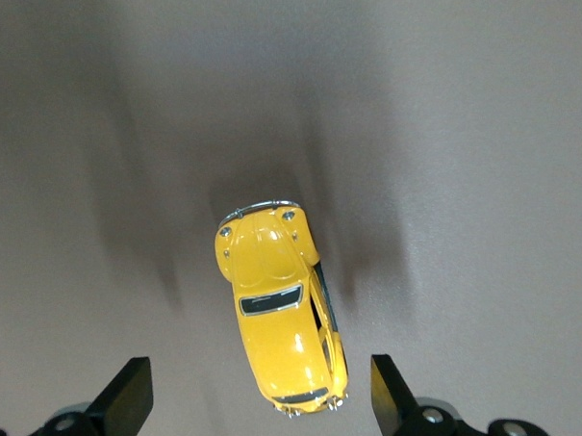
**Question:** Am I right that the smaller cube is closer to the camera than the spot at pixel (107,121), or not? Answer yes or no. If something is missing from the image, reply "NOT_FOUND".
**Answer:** NOT_FOUND

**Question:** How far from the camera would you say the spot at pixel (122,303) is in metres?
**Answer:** 0.199

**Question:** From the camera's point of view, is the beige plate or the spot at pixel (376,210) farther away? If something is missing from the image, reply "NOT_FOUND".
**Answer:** NOT_FOUND

